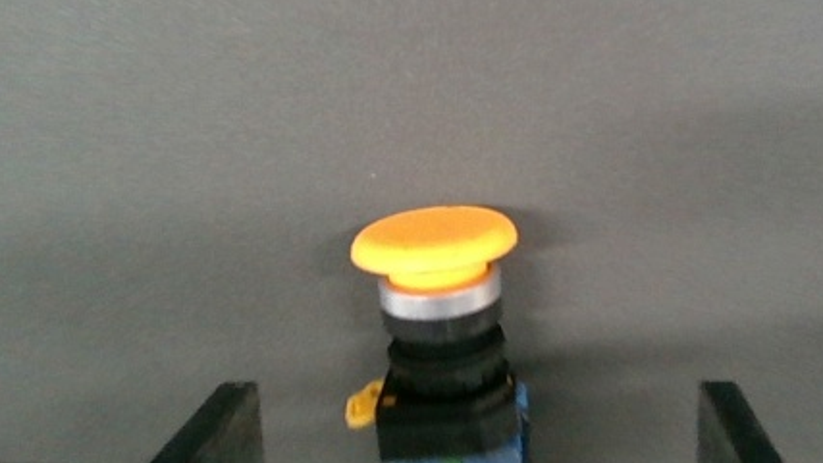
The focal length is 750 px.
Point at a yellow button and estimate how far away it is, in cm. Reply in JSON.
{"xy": [434, 249], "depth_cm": 16.6}
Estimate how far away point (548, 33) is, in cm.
19.0
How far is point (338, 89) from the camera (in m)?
0.192
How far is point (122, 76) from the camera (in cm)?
19.1
